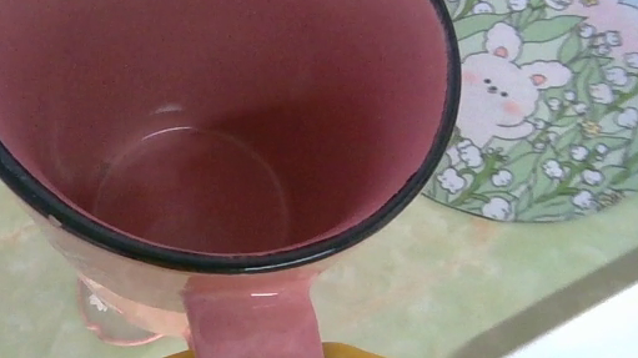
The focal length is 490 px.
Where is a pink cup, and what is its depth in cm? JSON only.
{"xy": [205, 74], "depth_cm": 14.1}
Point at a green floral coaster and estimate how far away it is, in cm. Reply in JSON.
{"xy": [559, 136], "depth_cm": 24.9}
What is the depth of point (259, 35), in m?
0.127
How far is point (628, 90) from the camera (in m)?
0.253
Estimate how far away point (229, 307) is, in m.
0.074
